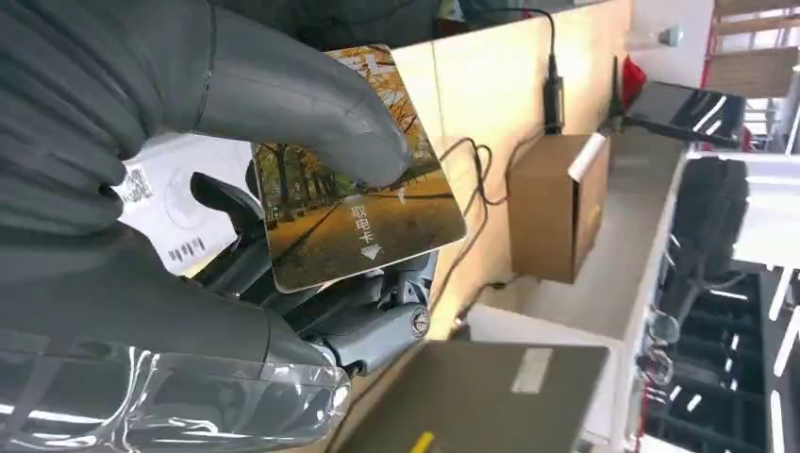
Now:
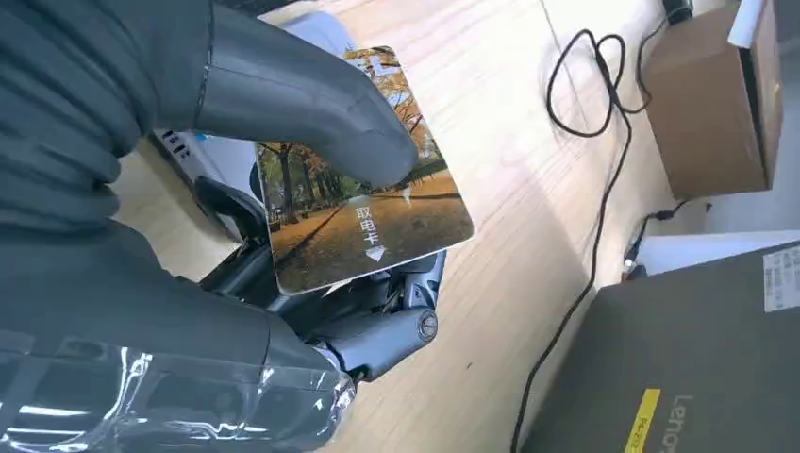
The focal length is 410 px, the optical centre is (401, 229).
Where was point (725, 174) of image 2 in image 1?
[547, 264]
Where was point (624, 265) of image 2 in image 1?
[454, 323]
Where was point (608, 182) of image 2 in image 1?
[461, 252]
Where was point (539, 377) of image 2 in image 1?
[359, 407]
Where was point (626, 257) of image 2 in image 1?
[457, 317]
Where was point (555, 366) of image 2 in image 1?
[375, 399]
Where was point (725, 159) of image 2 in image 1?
[550, 254]
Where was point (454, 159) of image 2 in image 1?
hidden
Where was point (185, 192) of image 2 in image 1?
hidden
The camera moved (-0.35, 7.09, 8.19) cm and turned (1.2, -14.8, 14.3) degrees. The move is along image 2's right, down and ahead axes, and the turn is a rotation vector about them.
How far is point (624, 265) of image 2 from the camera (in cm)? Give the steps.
Same point in image 1: (454, 323)
Lens distortion: small
Without the rotation = (454, 323) rotated by (-1.2, 14.8, -14.3) degrees = (593, 308)
Shift in y = 308 - 265 = 43 px
Pixels from centre = 308 - 229 = 79 px
Depth = (focal length * move down - pixels from centre * move ahead) / shift = (410 * 7.09 - 79 * 8.19) / 43 = (2906.9 - 647.01) / 43 = 2259.89 / 43 = 52.6 cm
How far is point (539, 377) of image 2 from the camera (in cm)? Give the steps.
Same point in image 1: (359, 407)
Lens distortion: small
Without the rotation = (359, 407) rotated by (-1.2, 14.8, -14.3) degrees = (513, 413)
Shift in y = 413 - 377 = 36 px
Pixels from centre = 413 - 229 = 184 px
Depth = (focal length * move down - pixels from centre * move ahead) / shift = (410 * 7.09 - 184 * 8.19) / 36 = (2906.9 - 1506.96) / 36 = 1399.94 / 36 = 38.9 cm
